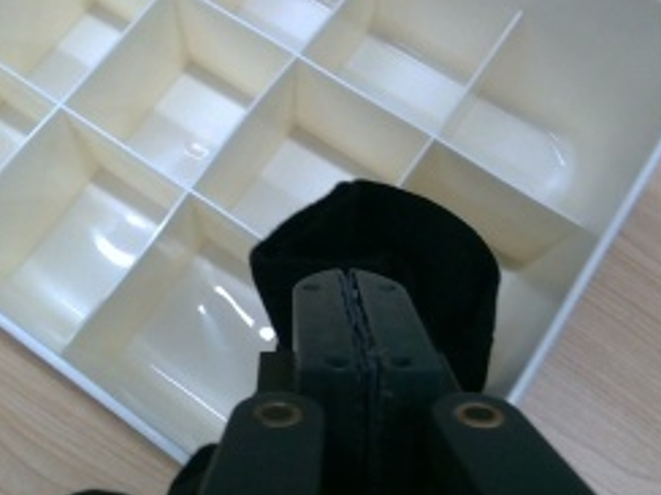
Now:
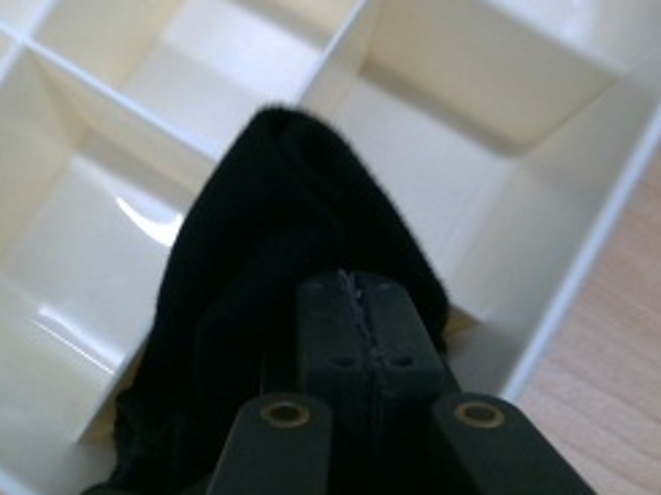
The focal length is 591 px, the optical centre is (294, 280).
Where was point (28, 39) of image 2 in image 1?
[191, 187]
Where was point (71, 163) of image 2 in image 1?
[193, 259]
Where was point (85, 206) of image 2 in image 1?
[201, 291]
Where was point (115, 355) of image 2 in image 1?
[218, 399]
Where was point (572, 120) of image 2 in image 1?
[550, 246]
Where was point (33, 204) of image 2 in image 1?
[166, 287]
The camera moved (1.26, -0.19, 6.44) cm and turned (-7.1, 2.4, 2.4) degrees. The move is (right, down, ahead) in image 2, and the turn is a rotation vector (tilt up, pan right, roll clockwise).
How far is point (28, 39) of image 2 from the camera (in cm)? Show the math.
Match in image 1: (191, 187)
Lens distortion: small
With the camera's turn undone = (191, 187) rotated by (7.1, -2.4, -2.4) degrees = (157, 114)
Disparity in x = 157 - 28 = 129 px
Pixels from centre = 157 - 294 = -137 px
Depth = (focal length * move right - pixels from centre * move ahead) / disparity = (591 * 1.26 - (-137) * 6.44) / 129 = (744.66 - (-882.28)) / 129 = 1626.94 / 129 = 12.6 cm
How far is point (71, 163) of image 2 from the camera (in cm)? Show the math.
Match in image 1: (193, 259)
Lens distortion: small
With the camera's turn undone = (193, 259) rotated by (7.1, -2.4, -2.4) degrees = (164, 189)
Disparity in x = 164 - 71 = 93 px
Pixels from centre = 164 - 294 = -130 px
Depth = (focal length * move right - pixels from centre * move ahead) / disparity = (591 * 1.26 - (-130) * 6.44) / 93 = (744.66 - (-837.2)) / 93 = 1581.86 / 93 = 17.0 cm
